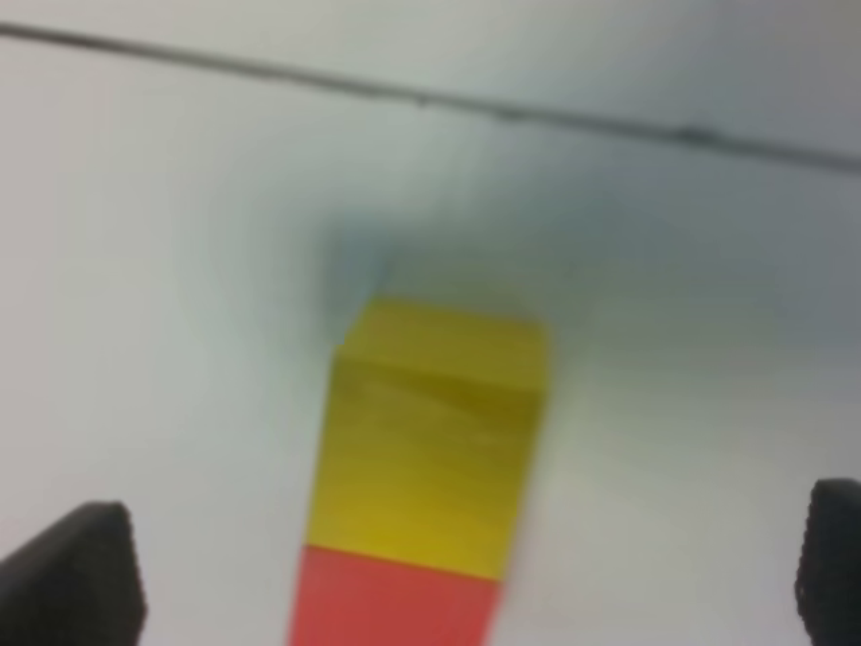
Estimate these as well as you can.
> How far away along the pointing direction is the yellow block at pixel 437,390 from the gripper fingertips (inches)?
1.3 in.
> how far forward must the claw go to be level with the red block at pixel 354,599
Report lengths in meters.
0.030 m.
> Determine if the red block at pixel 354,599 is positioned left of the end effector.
Yes.
